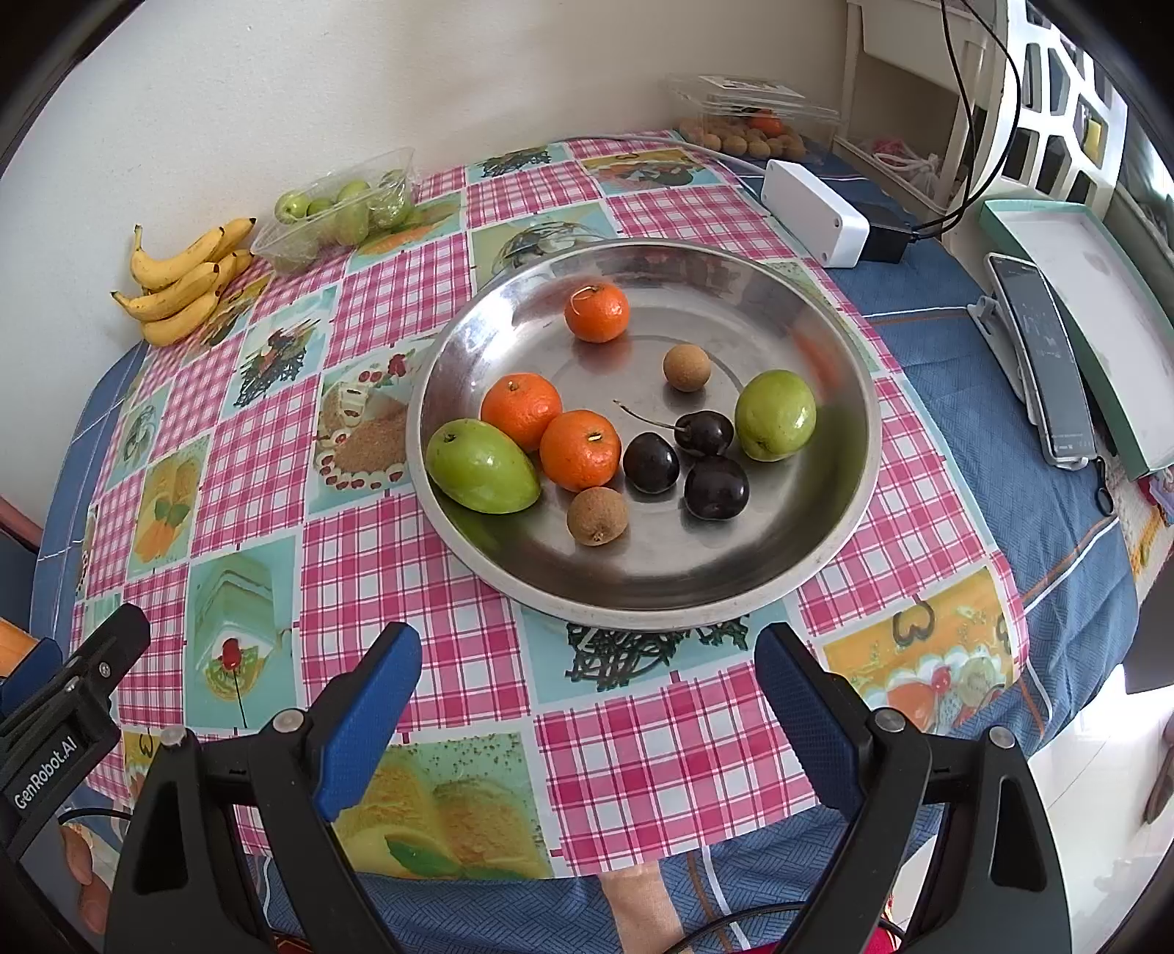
In real life, the long green fruit at (x=483, y=467) is about 5 centimetres long.
The breadth of the long green fruit at (x=483, y=467) is about 4 centimetres.
For the white box versus the silver bowl, closer to the camera is the silver bowl.
The camera sees the round green fruit at (x=776, y=415) at a depth of 19 centimetres.
The camera's distance to the long green fruit at (x=483, y=467) comes out to 18 centimetres.
